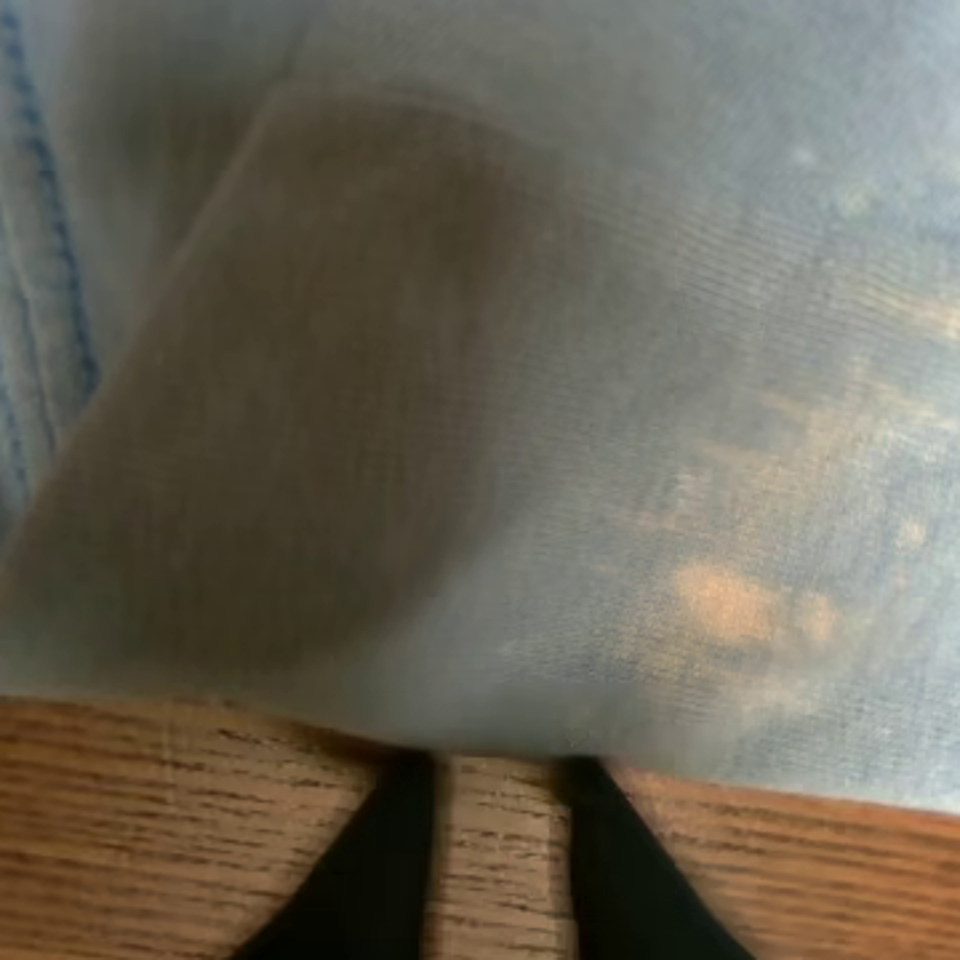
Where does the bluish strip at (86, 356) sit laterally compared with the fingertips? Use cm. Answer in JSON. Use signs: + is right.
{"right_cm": -4.0}

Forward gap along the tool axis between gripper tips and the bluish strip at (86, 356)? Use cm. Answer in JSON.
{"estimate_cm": 1.1}

